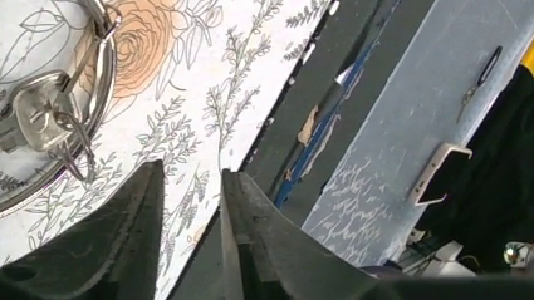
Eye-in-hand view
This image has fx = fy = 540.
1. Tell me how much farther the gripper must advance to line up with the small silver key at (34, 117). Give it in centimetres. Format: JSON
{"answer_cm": 2.3}
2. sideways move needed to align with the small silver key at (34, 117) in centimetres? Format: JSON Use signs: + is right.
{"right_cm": -4.9}
